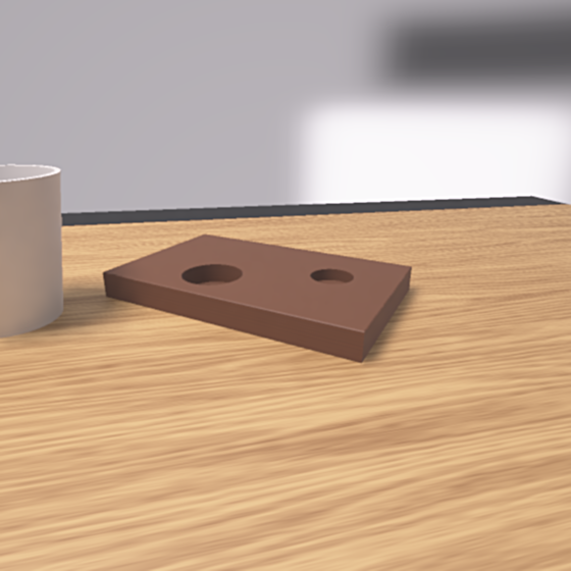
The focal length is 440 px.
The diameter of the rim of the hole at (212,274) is 4.4cm.
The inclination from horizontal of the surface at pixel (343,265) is 2 deg.
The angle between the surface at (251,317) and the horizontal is 90 deg.
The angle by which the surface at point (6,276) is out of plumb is 8 deg.
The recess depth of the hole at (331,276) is 0.9cm.
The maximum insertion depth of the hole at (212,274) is 1.5cm.
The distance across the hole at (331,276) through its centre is 3.2cm.
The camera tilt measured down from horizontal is 22 deg.
